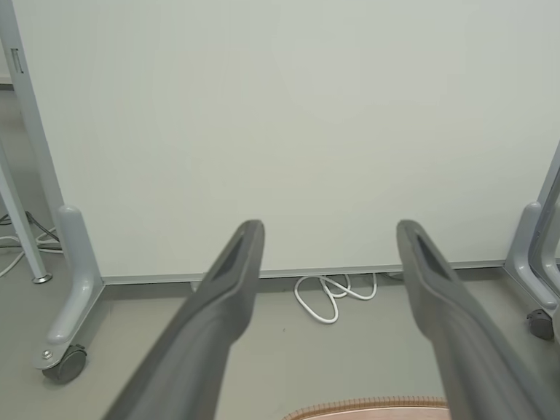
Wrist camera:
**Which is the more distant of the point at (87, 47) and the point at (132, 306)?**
the point at (132, 306)

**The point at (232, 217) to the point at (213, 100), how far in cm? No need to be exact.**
roughly 23 centimetres

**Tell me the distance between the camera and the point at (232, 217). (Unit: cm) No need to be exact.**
roughly 72 centimetres

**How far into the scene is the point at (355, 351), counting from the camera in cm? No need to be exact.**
roughly 69 centimetres

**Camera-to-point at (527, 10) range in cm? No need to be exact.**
roughly 53 centimetres

